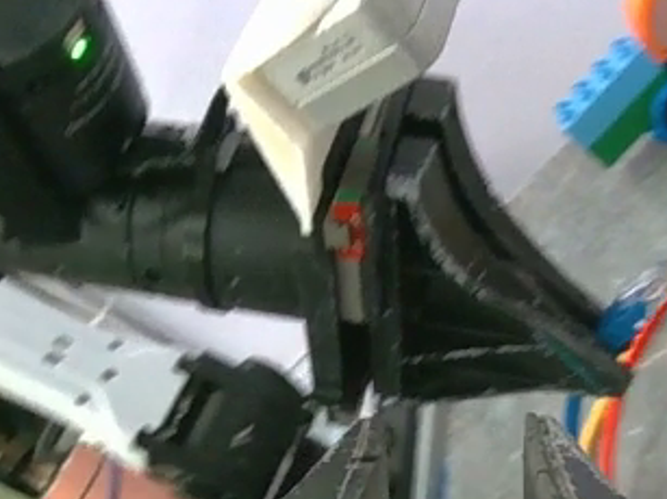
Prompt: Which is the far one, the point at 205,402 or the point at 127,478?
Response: The point at 127,478

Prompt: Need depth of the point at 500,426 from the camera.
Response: 52 cm

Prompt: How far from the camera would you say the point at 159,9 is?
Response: 74 cm

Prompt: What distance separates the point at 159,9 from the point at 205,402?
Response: 34 cm

